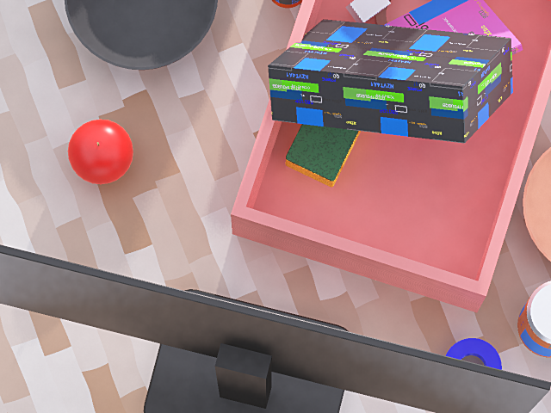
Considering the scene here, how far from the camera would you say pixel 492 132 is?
285.0 centimetres

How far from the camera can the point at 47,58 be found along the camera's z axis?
2.869 m

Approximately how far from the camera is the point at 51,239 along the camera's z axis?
282.6 cm

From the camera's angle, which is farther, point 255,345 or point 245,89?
point 245,89

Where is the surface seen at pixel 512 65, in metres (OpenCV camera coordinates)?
(0.282, -0.167, 2.866)

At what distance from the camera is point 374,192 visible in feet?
9.301

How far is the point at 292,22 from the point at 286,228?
29.8 cm

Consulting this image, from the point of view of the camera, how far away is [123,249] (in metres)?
2.824

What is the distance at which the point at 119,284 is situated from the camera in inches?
90.92

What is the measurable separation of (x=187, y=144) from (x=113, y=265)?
0.553 feet

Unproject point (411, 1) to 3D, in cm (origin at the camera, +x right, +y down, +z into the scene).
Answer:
(16.2, -24.5, 288.1)

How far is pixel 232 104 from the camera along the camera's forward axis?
285.9cm

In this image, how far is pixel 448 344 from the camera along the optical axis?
2.803 meters

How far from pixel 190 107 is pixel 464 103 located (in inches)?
15.55

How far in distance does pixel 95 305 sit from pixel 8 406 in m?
0.347

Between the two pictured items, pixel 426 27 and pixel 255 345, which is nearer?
pixel 255 345

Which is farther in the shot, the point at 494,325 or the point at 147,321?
the point at 494,325
